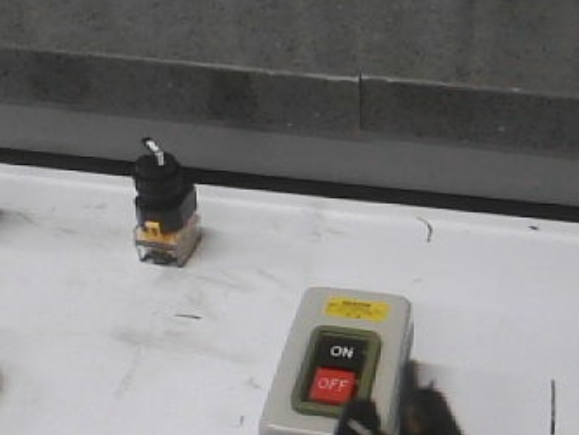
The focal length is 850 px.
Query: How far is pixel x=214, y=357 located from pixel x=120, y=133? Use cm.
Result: About 20.5 centimetres.
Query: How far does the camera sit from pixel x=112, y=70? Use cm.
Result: About 56.0 centimetres.
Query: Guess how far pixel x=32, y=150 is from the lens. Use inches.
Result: About 24.8 inches.
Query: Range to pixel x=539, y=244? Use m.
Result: About 0.532 metres.
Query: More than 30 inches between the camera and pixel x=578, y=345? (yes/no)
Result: No.
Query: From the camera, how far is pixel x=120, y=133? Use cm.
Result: About 60.3 centimetres.
